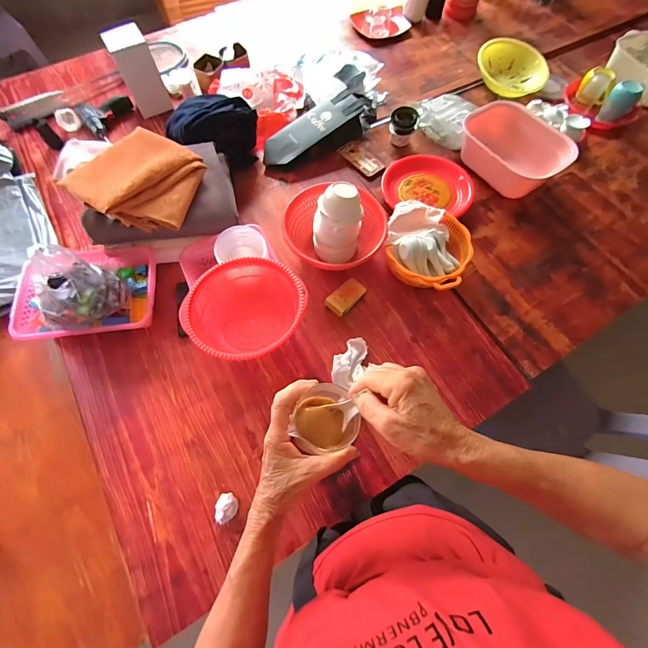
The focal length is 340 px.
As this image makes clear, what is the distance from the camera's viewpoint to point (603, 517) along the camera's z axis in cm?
25.8

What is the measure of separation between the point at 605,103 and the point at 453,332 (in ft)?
3.24

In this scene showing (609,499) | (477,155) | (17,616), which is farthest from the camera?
(477,155)

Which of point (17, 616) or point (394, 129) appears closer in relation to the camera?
point (17, 616)

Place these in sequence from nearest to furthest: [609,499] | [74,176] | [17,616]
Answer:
[609,499] < [17,616] < [74,176]

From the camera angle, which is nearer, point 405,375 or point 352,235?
point 405,375

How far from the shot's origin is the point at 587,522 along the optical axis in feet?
0.86

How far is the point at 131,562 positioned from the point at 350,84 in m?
1.42

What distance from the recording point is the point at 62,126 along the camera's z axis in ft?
3.59

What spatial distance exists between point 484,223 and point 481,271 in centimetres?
15.8

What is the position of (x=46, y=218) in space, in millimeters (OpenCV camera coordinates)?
(-786, -300, 952)

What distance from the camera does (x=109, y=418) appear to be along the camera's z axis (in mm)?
734

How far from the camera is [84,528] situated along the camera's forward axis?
0.65 meters

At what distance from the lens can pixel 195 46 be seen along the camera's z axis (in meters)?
1.29

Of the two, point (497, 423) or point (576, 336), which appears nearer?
point (576, 336)

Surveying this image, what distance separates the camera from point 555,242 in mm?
922

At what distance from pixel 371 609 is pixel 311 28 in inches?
70.58

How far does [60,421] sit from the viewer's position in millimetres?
730

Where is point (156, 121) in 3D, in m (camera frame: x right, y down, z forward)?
(-0.565, -0.679, 1.129)

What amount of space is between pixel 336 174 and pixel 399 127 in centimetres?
25.5

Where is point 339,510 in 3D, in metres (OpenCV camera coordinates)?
(0.031, 0.372, 0.670)

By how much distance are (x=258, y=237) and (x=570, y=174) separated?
0.96 meters

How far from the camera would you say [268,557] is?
0.33 meters
